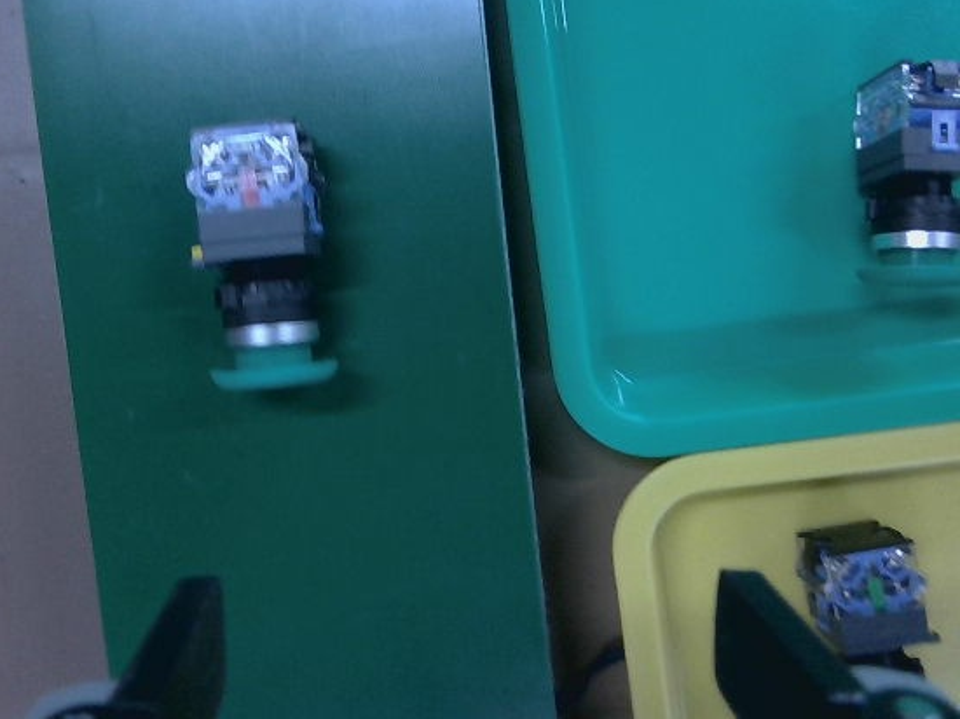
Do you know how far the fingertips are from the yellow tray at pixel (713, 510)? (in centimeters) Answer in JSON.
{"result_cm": 20.1}
